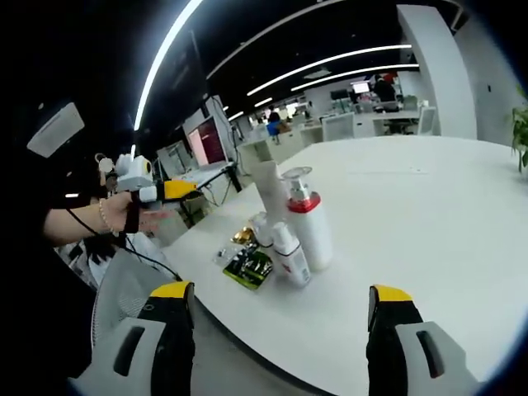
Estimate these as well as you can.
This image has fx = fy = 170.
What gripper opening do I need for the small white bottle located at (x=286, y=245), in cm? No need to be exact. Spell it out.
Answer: Three centimetres.
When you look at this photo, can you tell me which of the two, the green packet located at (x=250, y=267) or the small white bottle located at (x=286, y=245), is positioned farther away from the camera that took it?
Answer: The green packet.
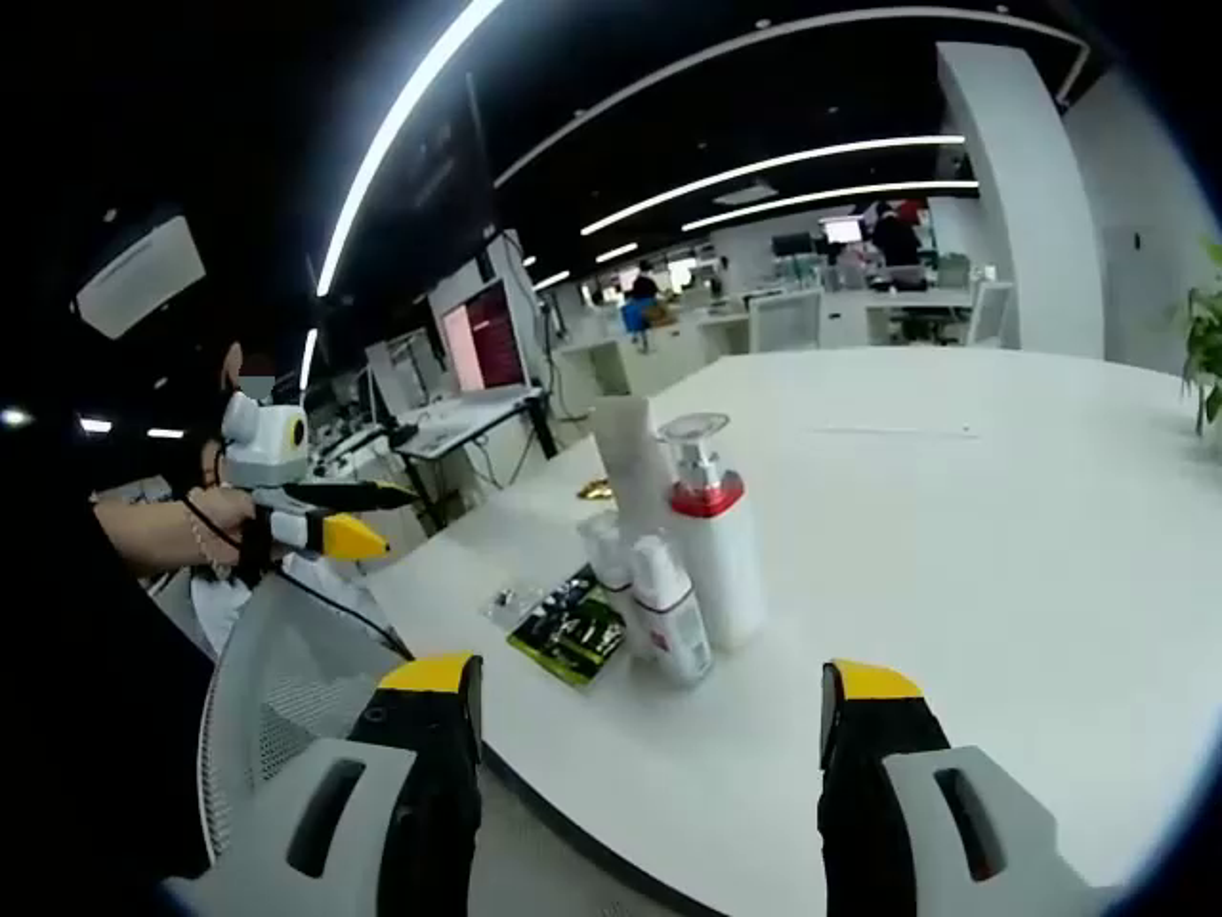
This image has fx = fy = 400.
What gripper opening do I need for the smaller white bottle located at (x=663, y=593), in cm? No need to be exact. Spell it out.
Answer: Three centimetres.
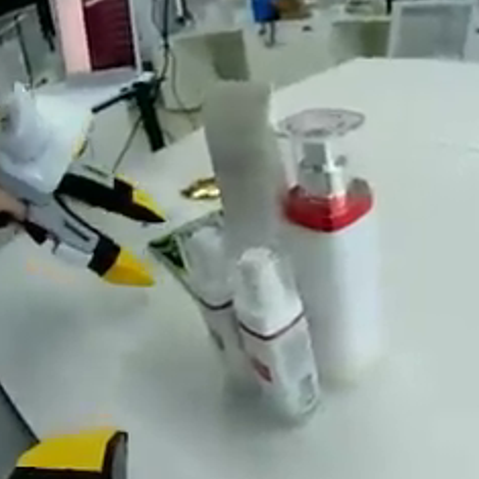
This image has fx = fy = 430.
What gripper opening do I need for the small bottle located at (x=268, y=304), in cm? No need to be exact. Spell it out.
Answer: Three centimetres.
